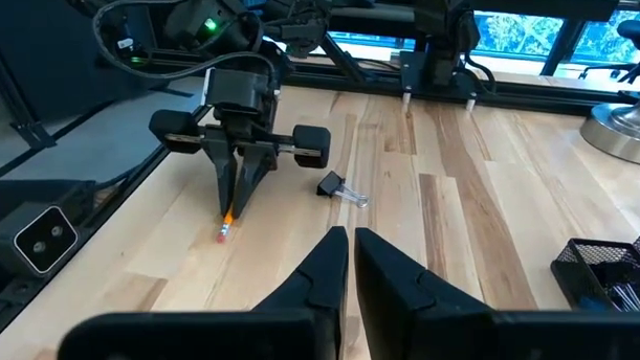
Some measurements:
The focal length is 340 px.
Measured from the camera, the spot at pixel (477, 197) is 38.2cm away.
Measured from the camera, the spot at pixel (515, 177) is 41.6cm away.
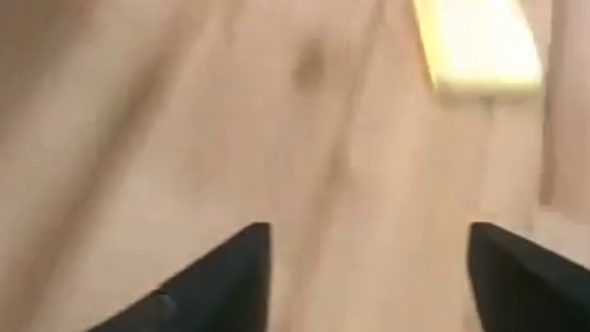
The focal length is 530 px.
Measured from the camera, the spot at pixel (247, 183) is 26.1cm away.
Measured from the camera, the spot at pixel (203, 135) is 26.4cm away.
